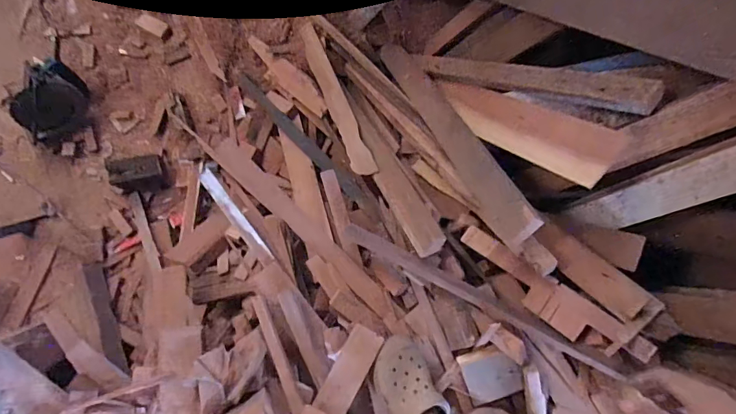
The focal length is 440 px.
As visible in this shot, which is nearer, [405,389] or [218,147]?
[405,389]

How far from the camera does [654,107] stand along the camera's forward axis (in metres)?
0.73

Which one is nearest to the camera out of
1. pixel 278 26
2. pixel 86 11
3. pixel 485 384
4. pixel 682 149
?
pixel 682 149

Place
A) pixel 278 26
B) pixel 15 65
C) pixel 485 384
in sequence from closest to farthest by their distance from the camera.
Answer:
1. pixel 485 384
2. pixel 278 26
3. pixel 15 65

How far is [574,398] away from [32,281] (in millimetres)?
1678

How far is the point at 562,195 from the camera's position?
36.63 inches

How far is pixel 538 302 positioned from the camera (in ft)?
2.82

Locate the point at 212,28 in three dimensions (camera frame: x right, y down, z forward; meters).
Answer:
(-0.513, -0.588, 1.460)

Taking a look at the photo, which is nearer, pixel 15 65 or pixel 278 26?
pixel 278 26

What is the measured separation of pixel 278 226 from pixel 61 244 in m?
0.87

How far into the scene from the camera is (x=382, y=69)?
1.25m

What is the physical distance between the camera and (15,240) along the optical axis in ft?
4.97

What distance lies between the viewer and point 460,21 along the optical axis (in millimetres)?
1175

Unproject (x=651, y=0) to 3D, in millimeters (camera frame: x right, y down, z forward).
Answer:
(453, -330, 709)

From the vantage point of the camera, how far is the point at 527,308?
2.878 ft

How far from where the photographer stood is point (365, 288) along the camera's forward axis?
39.44 inches

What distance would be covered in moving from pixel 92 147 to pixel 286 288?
3.437ft

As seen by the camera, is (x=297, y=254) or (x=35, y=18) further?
(x=35, y=18)

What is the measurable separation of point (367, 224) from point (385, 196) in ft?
0.51

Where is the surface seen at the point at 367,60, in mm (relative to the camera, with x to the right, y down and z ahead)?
(-1, -413, 1247)

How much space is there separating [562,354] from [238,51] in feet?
4.18

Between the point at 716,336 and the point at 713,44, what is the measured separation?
0.51 metres

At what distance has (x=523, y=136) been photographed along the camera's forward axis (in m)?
0.85
